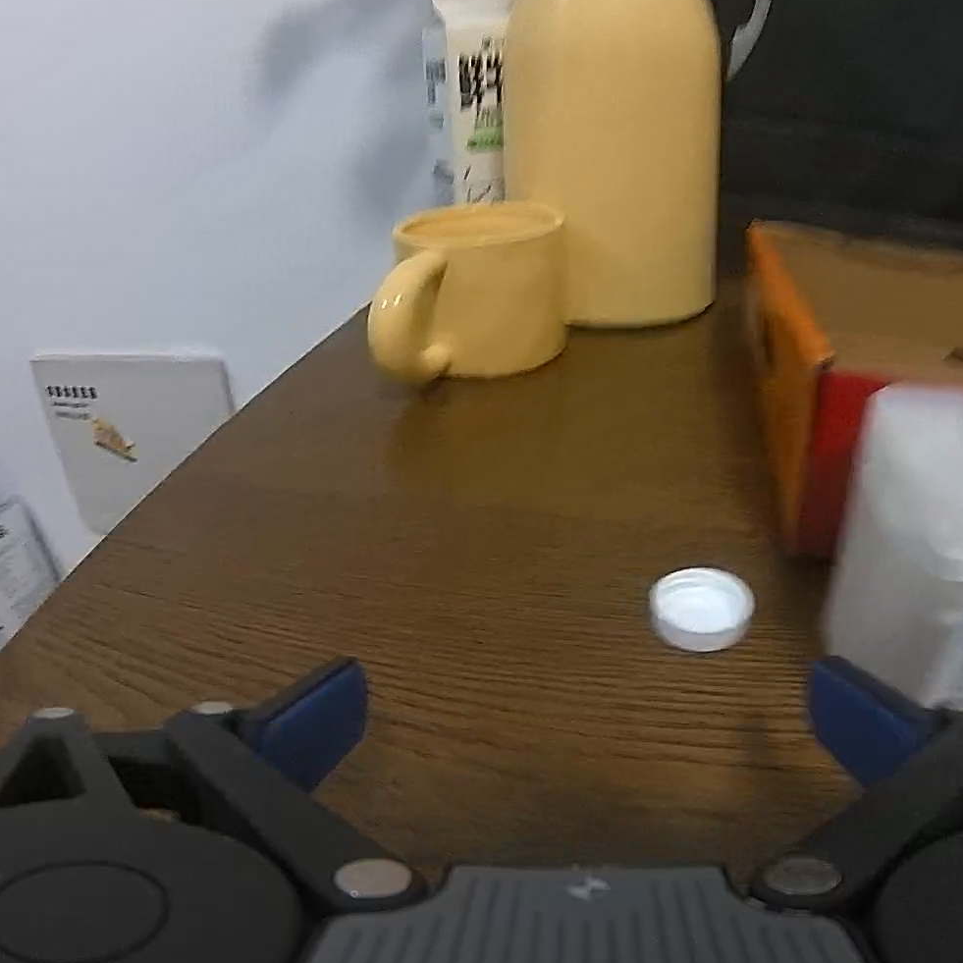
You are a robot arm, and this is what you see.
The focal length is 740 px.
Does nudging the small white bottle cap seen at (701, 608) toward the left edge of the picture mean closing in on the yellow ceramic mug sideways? yes
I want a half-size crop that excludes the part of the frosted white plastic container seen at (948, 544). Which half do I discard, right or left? right
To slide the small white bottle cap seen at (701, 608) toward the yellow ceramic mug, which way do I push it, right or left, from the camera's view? left
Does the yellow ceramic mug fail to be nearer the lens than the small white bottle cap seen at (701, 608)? yes
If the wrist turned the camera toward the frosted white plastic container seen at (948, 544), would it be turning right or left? right
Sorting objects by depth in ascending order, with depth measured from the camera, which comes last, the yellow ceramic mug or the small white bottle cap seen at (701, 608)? the yellow ceramic mug
